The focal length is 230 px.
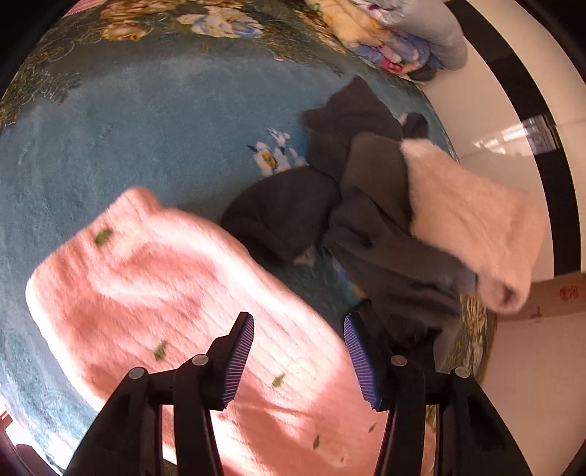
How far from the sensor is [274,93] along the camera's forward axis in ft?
0.993

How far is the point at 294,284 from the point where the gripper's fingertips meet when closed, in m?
0.136

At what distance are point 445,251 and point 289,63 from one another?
0.455 metres

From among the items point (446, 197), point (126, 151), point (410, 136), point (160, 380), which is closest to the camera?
point (160, 380)

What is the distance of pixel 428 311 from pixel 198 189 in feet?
1.065

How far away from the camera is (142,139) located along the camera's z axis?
0.185 metres

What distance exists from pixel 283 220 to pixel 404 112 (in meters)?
0.742

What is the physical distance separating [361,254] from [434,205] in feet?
0.348

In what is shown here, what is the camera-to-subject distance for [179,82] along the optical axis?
21.2 cm

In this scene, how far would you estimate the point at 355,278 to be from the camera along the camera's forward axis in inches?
11.57

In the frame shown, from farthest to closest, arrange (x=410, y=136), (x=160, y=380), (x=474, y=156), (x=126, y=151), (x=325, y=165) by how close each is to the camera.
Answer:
(x=474, y=156), (x=410, y=136), (x=325, y=165), (x=126, y=151), (x=160, y=380)

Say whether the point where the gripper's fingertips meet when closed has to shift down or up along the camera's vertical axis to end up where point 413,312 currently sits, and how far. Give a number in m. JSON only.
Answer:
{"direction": "down", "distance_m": 0.041}

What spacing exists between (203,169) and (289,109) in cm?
19.5

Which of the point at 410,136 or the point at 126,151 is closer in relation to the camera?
the point at 126,151

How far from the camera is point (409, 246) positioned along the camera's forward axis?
23.4 cm

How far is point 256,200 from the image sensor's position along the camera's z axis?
0.219 m

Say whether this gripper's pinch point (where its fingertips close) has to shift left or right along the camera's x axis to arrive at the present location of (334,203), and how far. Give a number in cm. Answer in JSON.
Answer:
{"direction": "right", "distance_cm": 4.6}

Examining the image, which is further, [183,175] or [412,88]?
[412,88]

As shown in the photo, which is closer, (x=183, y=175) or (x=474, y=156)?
(x=183, y=175)

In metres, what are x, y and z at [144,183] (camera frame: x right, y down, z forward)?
(-0.159, -0.076, 0.185)

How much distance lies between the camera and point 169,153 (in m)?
0.203

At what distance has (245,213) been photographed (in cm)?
20.9

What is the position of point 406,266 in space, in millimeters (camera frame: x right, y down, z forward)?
(134, 12, 251)

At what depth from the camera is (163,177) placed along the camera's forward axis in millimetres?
199

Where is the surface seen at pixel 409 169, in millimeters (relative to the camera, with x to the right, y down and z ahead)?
(155, -120, 265)

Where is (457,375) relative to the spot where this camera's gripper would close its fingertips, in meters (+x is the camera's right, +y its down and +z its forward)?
(0.060, 0.009, -0.073)

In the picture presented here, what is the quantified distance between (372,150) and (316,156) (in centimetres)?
8.0
